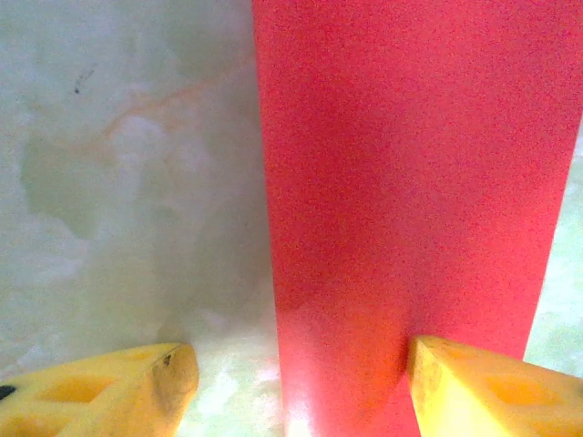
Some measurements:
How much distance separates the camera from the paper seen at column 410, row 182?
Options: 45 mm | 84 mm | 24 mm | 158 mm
84 mm
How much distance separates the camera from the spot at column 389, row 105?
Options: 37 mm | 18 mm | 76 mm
76 mm
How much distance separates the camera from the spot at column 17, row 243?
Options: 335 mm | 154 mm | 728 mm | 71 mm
71 mm
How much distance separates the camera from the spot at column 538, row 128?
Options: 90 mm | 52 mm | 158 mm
90 mm
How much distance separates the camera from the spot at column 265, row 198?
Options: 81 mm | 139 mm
81 mm
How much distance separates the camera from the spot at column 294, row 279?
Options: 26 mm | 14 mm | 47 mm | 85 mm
85 mm
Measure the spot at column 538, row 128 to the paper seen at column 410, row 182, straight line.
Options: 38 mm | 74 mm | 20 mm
38 mm
